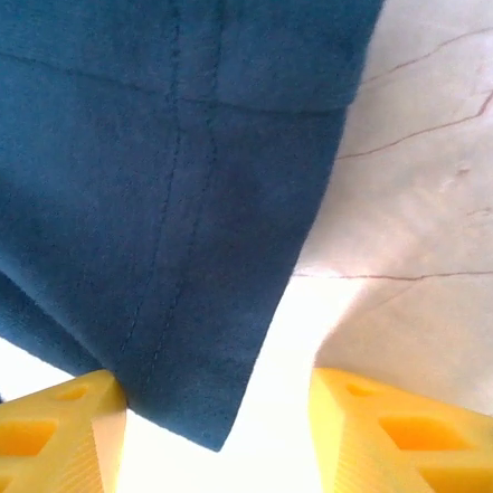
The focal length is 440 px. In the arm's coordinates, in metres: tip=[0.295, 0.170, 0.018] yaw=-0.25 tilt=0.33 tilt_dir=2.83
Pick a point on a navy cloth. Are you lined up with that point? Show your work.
Navy cloth: at (97, 140)
Where the gripper would land: (215, 391)
Gap right in the picture ≈ -0.024 m
Gap up in the picture ≈ 0.052 m
Picture right, in the arm's axes = (cos(yaw), sin(yaw)) = (cos(-0.25), sin(-0.25)) = (0.969, -0.247)
Picture up, in the arm's axes = (-sin(yaw), cos(yaw)) = (0.247, 0.969)
Move = gap right · picture right + gap up · picture up = -0.024 · (0.969, -0.247) + 0.052 · (0.247, 0.969) = (-0.010, 0.056) m
Target = tip + move = (0.295, 0.170) + (-0.010, 0.056) = (0.285, 0.226) m
Distance to move = √((-0.010)² + 0.056²) = 0.057 m
Lined up (within 0.02 m)? 0.057 ≥ 0.02, so no
